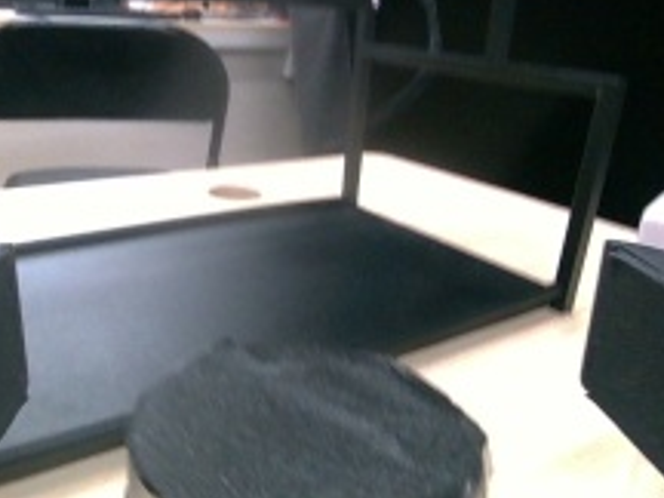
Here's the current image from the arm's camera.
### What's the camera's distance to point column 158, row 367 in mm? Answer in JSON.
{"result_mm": 310}

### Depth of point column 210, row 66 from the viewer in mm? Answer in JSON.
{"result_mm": 1165}

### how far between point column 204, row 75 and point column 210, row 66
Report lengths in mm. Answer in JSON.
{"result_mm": 20}

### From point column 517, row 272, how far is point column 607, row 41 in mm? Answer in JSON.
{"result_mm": 1019}

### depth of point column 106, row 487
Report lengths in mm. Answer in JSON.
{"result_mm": 246}

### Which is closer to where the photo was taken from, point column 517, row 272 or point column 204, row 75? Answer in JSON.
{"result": "point column 517, row 272"}

